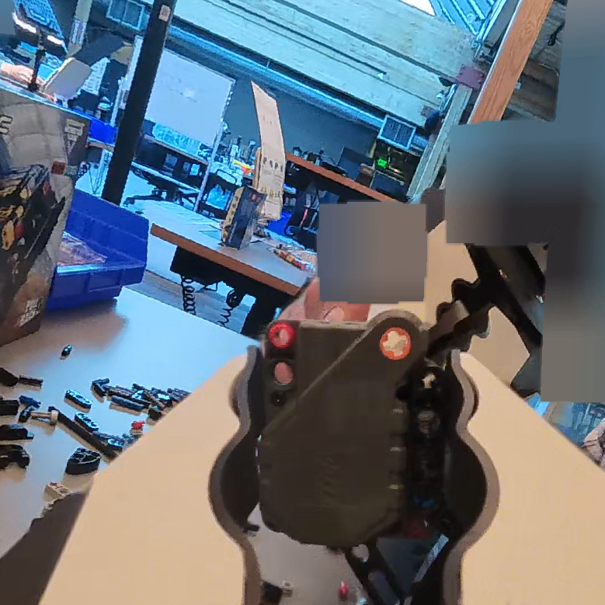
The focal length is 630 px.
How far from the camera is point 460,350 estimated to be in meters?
0.128

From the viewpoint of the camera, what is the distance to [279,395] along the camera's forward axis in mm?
129

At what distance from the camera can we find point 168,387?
56.6 centimetres

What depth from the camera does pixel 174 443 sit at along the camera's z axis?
102 millimetres

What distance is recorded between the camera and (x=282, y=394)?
129 millimetres

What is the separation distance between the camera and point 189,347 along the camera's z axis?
2.380ft

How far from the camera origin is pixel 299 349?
0.424ft

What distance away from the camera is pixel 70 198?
57.3 centimetres

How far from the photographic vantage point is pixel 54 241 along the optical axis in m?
0.569
